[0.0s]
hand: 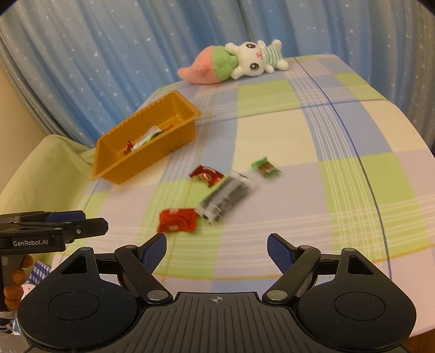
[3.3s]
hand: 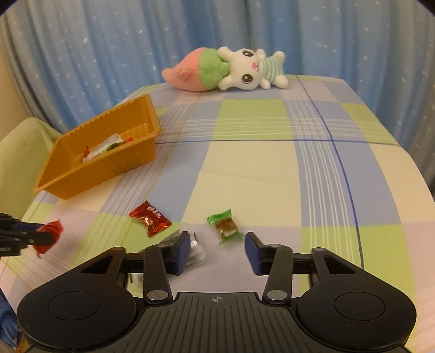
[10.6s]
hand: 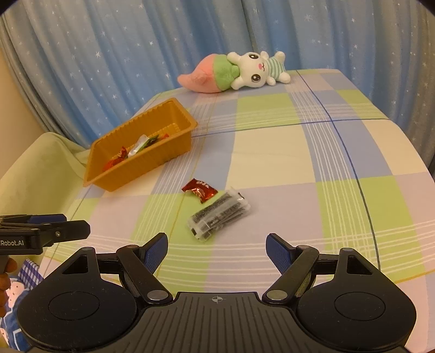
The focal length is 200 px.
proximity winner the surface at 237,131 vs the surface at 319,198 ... The surface at 319,198.
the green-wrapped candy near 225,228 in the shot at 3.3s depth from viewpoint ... 22cm.
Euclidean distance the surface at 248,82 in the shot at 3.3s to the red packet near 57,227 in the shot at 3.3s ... 52cm.
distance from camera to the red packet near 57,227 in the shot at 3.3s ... 21cm.
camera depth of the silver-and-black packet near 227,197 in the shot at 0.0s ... 28cm.
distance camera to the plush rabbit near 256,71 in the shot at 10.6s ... 54cm.
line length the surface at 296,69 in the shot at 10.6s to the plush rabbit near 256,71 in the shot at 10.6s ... 31cm.
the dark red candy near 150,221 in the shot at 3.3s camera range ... 24cm.
